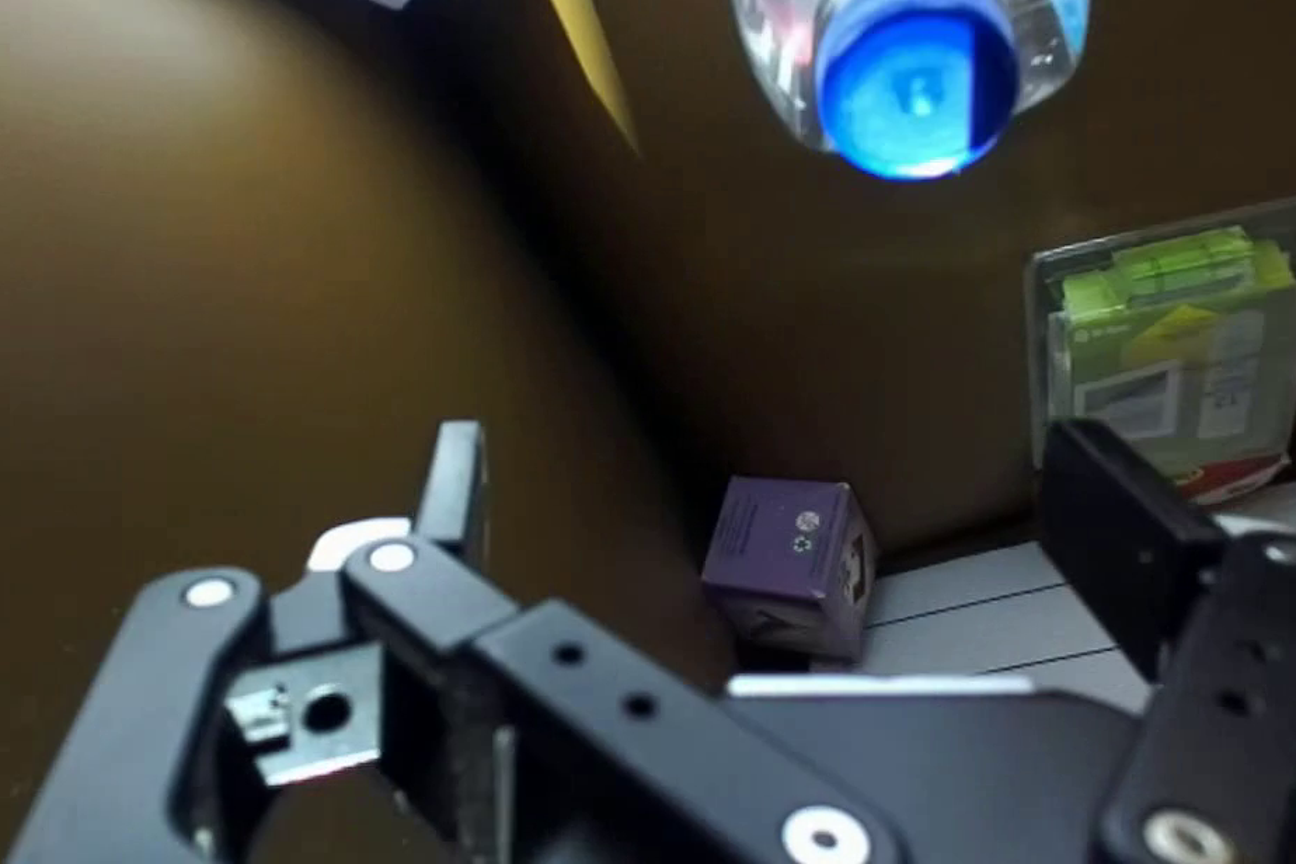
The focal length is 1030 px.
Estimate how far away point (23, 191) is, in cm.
20.5
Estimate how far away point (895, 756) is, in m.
0.09
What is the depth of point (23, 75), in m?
0.21
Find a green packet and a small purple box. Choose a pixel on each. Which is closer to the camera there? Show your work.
Green packet: at (1194, 344), depth ≈ 36.2 cm
Small purple box: at (790, 563), depth ≈ 46.6 cm
Compare the depths: 36.2 < 46.6
Answer: green packet
